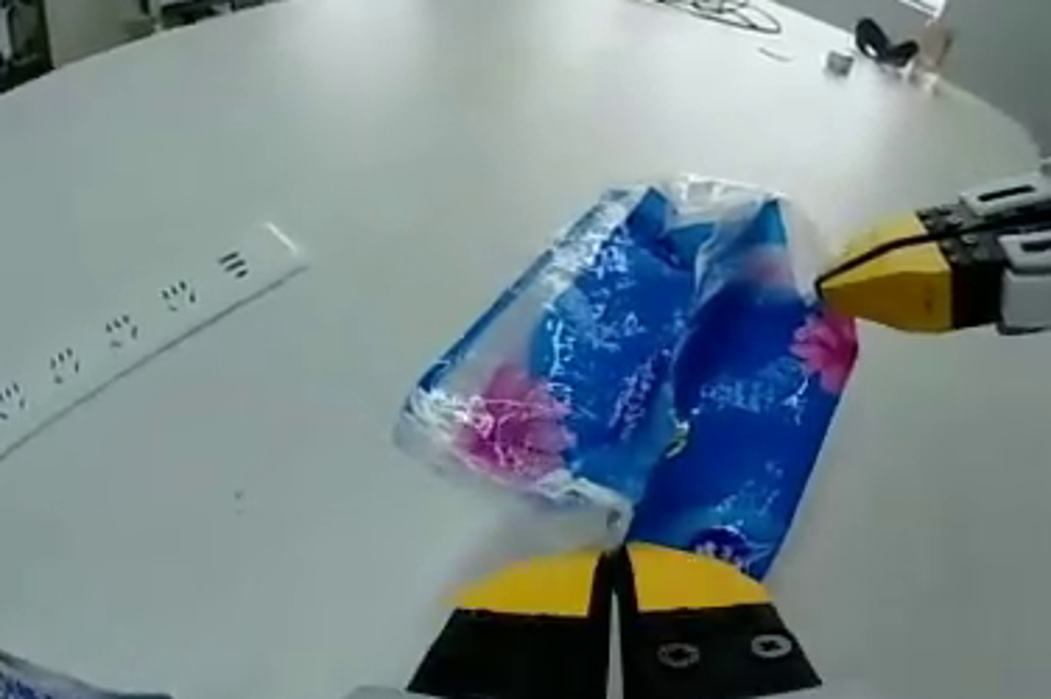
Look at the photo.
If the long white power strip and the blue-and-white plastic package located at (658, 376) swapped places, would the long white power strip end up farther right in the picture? Yes.
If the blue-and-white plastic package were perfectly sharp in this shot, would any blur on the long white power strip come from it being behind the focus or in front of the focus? Behind the focus.
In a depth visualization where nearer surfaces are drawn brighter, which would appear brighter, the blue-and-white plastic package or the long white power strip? The blue-and-white plastic package.
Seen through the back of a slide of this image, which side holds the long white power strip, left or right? Right.
